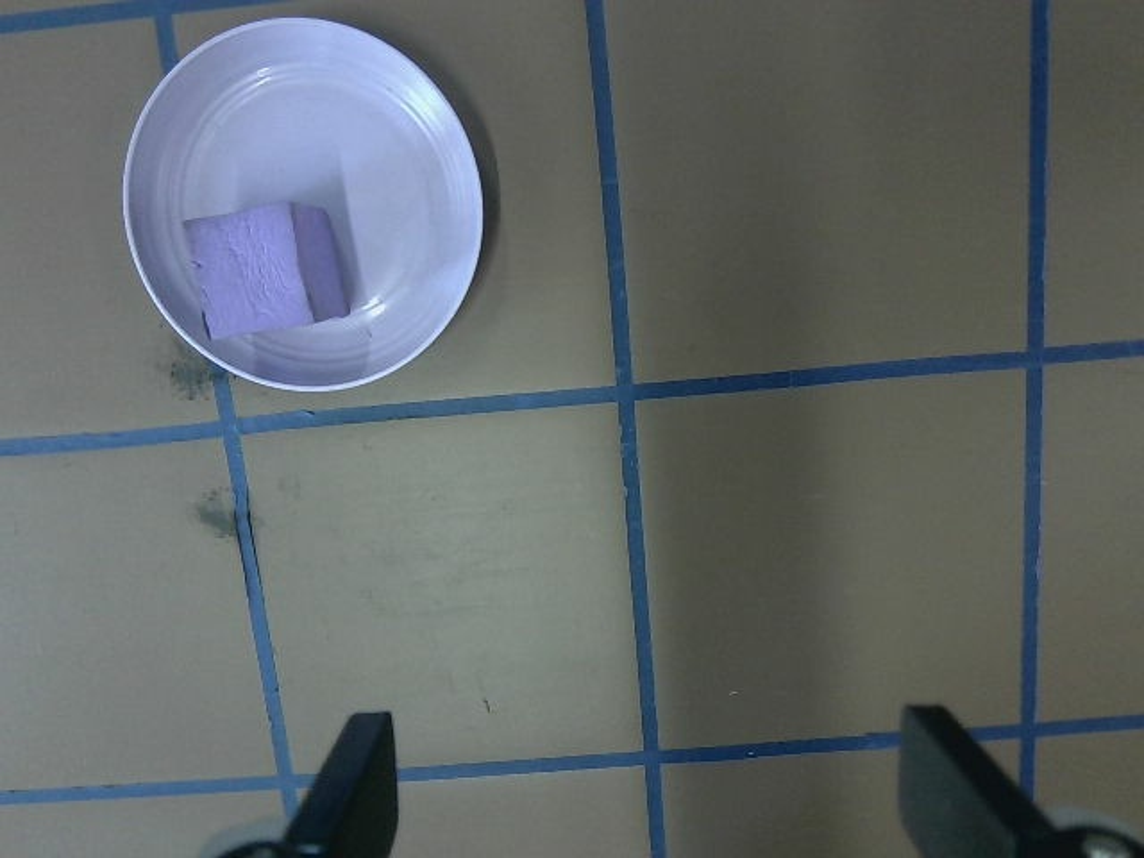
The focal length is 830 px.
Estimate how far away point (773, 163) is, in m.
0.46
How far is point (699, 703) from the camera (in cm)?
52.2
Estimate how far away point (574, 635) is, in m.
0.52
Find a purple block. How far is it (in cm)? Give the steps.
Pixel: (263, 260)
Edge pixels: (199, 282), (336, 254)
Apparent size = sqrt((336 - 199)**2 + (282 - 254)**2) = 140 px
Real size ~ 7.3 cm
Depth = focal length * real size / apparent size = 830 * 7.3 / 140 = 43.3 cm
